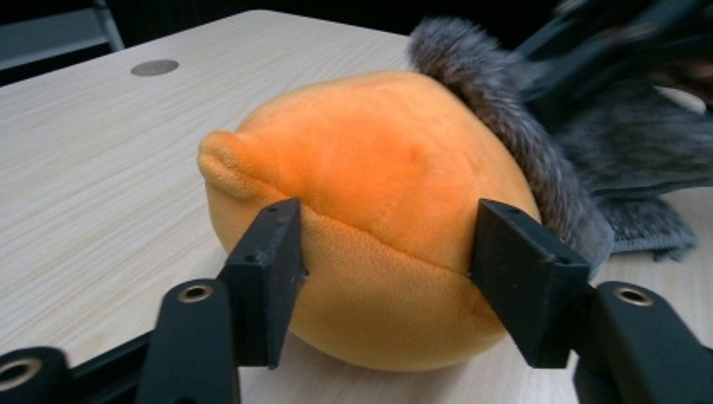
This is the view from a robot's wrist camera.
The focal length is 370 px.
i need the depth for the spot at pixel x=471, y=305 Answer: Estimated at 98 mm.
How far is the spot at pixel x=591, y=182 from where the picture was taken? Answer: About 173 mm from the camera.
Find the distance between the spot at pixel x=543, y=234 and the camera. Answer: 79 mm, roughly.
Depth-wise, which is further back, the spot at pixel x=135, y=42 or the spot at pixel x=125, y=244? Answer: The spot at pixel x=135, y=42 lies farther out.
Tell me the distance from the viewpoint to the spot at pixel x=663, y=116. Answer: I'd estimate 151 mm.
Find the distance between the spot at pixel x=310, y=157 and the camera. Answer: 99 mm.
